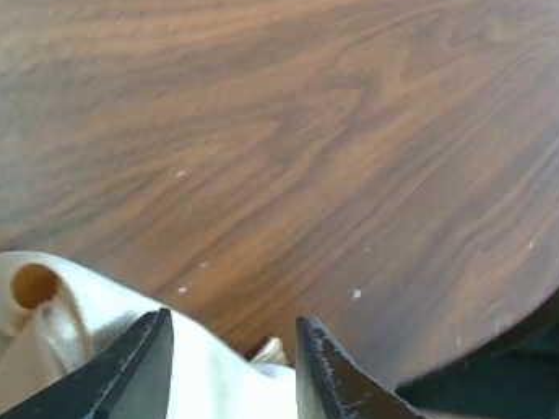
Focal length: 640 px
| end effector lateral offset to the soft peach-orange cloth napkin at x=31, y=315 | left by 1.8 inches |
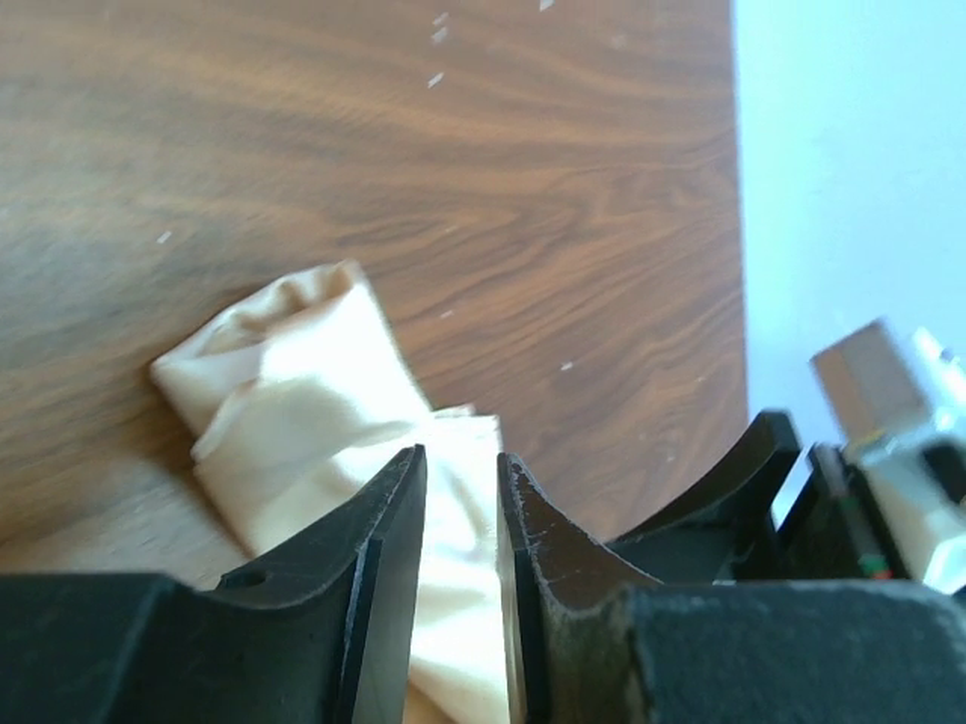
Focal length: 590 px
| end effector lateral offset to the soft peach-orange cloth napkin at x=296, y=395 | left by 1.8 inches |
